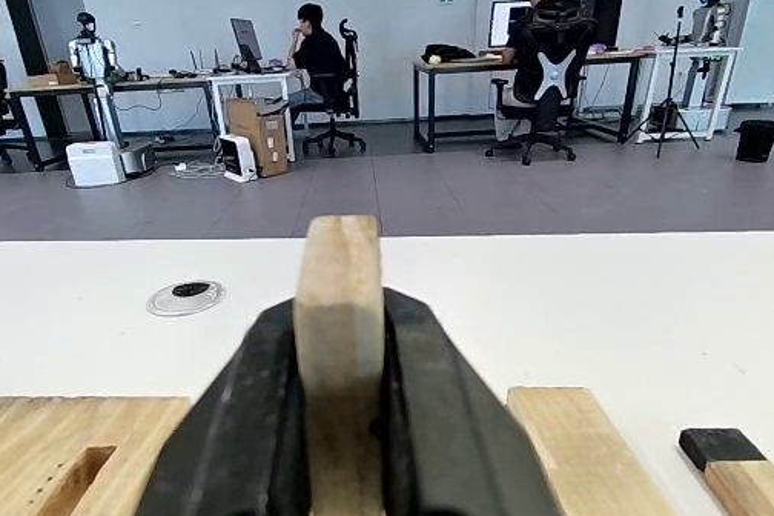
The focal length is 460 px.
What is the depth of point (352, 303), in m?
0.07
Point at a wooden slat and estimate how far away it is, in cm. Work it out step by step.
Position in the image: (341, 306)
Endpoints: (304, 400), (378, 398)
Span in the image = √((378 − 304)² + (400 − 398)²) = 74 px
Physical span ≈ 1.1 cm
Distance from the camera = focal length × physical span ÷ span in the image = 460 × 1.1 ÷ 74 = 6.8 cm
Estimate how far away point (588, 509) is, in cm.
15.3
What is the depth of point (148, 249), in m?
0.44
